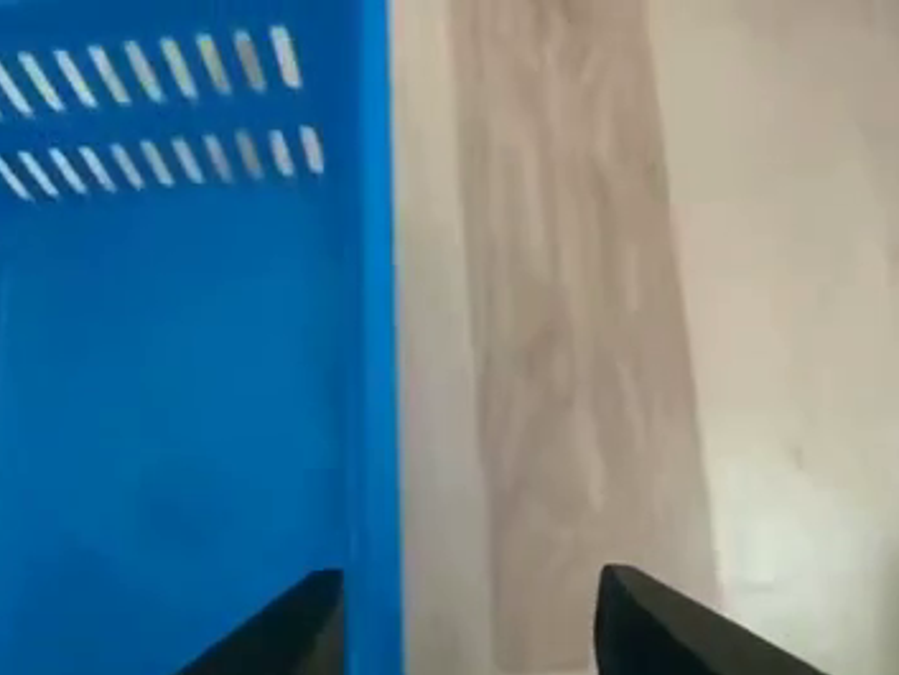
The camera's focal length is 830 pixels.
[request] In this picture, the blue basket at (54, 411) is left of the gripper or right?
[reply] left
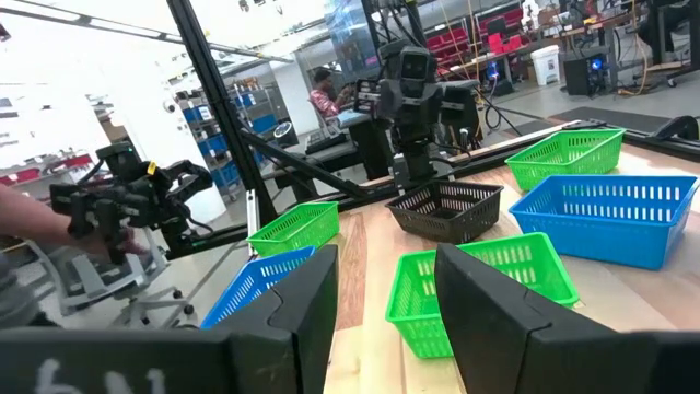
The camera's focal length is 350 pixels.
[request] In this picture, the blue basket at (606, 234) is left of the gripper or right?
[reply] right
